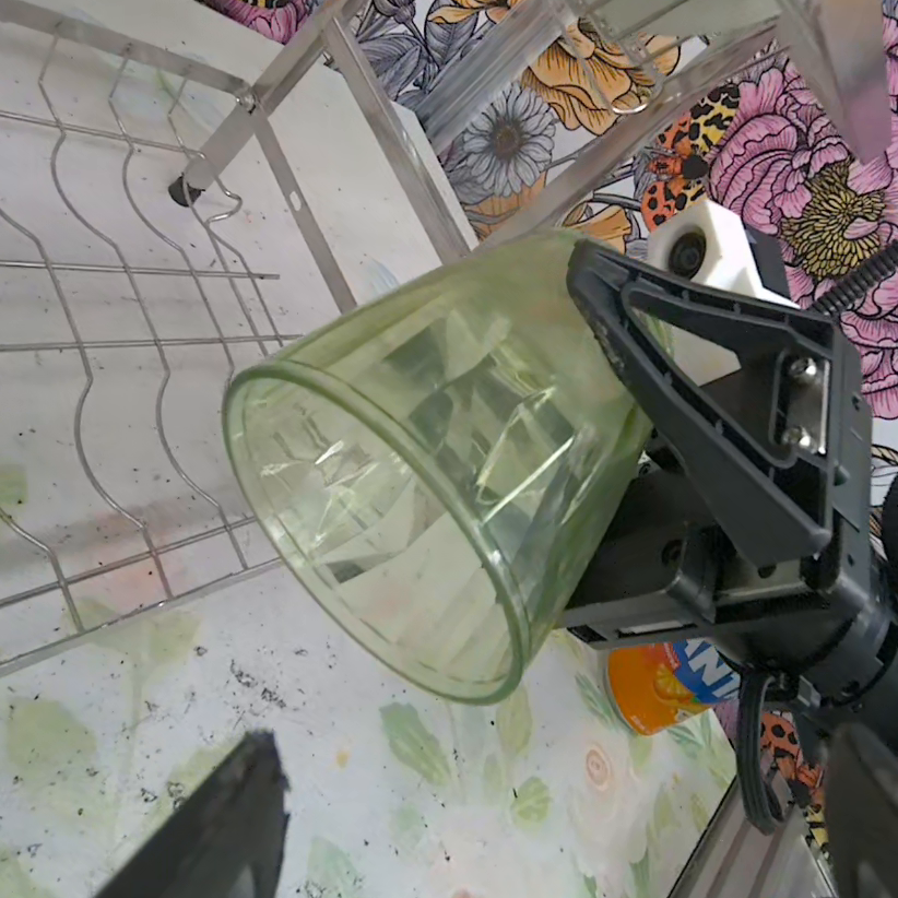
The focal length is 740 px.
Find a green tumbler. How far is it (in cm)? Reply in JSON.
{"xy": [436, 438], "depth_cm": 15.2}
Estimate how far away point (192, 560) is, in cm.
34.0
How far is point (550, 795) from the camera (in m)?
0.442
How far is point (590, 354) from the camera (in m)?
0.191
